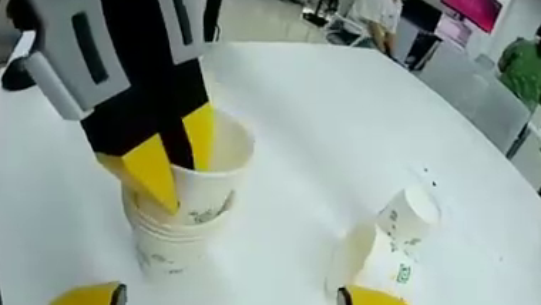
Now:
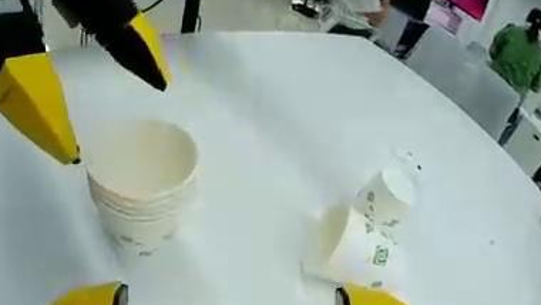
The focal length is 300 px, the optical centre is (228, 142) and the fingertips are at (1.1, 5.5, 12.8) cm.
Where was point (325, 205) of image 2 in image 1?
[348, 223]
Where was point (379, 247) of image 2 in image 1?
[402, 265]
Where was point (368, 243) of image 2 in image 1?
[392, 261]
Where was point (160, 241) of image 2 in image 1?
[191, 260]
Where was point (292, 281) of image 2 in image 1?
[314, 297]
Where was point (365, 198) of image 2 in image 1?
[387, 217]
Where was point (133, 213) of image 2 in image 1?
[167, 233]
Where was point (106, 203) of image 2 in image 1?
[139, 222]
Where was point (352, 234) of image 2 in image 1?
[378, 253]
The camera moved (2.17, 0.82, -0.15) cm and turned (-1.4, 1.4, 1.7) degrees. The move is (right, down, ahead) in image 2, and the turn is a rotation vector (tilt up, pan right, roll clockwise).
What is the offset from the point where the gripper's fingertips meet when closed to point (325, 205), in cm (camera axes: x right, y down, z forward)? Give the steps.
In image 1: (348, 223)
Lens distortion: too large to triangulate
Depth ≈ 33.4 cm
Right of the camera ≈ 11.3 cm
Down from the camera ≈ 7.4 cm
Offset = (right, down, depth) - fingertips = (11.3, 7.4, 33.4) - (1.1, 5.5, 12.8) = (10.2, 1.9, 20.6) cm
Would closing now pinch that exact spot? no
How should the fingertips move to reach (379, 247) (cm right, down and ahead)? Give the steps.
In image 1: (402, 265)
Lens distortion: too large to triangulate
Depth ≈ 22.6 cm
Right of the camera ≈ 13.1 cm
Down from the camera ≈ 9.1 cm
Offset = (right, down, depth) - fingertips = (13.1, 9.1, 22.6) - (1.1, 5.5, 12.8) = (12.0, 3.6, 9.8) cm
Would closing now pinch that exact spot? no
